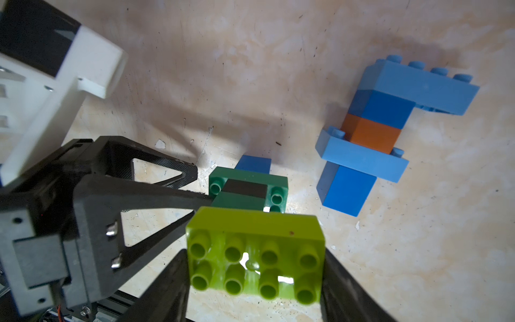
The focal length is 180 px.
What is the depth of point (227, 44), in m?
0.169
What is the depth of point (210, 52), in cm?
17.4
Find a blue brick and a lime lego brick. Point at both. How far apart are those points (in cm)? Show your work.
Blue brick: at (344, 187), depth ≈ 15.6 cm
Lime lego brick: at (281, 240), depth ≈ 7.9 cm
Offset across the image ≈ 6.8 cm
Depth offset = 15.6 - 7.9 = 7.7 cm
Distance = √(offset across the image² + depth offset²) = √(6.8² + 7.7²) = 10.3 cm
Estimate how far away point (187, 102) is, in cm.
19.1
